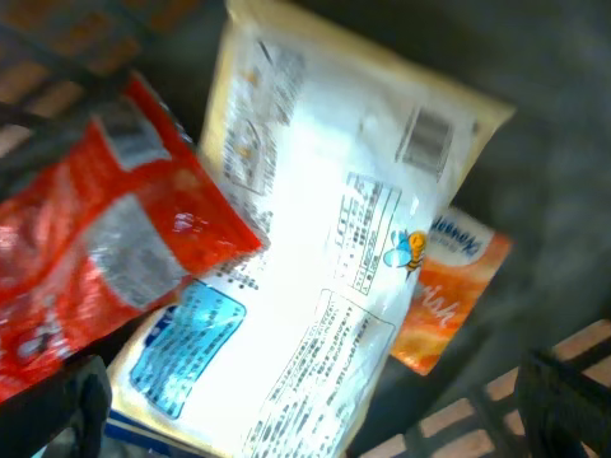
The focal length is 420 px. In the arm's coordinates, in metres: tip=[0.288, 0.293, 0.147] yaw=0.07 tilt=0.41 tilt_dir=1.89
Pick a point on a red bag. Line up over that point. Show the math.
Red bag: pixel (78, 256)
Where the gripper would land: (336, 294)
Offset right in the picture ≈ -0.113 m
Offset up in the picture ≈ 0.016 m
Picture right, in the arm's axes = (cos(yaw), sin(yaw)) = (cos(0.07), sin(0.07)) = (0.998, 0.070)
Picture up, in the arm's axes = (-sin(yaw), cos(yaw)) = (-0.070, 0.998)
Move = offset right * picture right + offset up * picture up = -0.113 * (0.998, 0.070) + 0.016 * (-0.070, 0.998) = (-0.114, 0.008) m
Goal = tip + move = (0.288, 0.293) + (-0.114, 0.008) = (0.174, 0.301) m
Length of the move = sqrt((-0.114)^2 + 0.008^2) = 0.114 m
Lined up already (within 0.02 m)? 0.114 >= 0.02, so no
